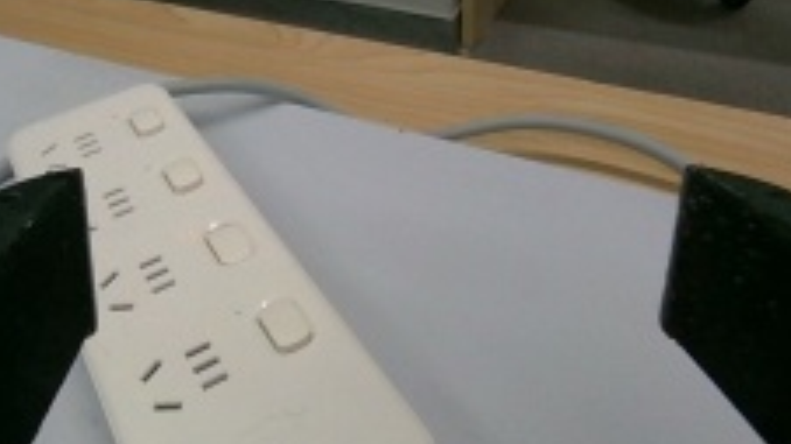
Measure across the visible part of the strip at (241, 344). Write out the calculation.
True span ≈ 6.9 cm
Edge pixels: (98, 399), (330, 311)
Span in the image = sqrt((330 - 98)^2 + (399 - 311)^2) = 248 px
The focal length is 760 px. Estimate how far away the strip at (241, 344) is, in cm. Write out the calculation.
Depth = focal length * true span / span in the image = 760 * 6.9 / 248 = 21.1 cm
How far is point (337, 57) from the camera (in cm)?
43.2
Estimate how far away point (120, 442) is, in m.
0.20
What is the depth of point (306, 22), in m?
1.63
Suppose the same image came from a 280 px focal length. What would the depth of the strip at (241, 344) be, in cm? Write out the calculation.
Depth = focal length * true span / span in the image = 280 * 6.9 / 248 = 7.8 cm
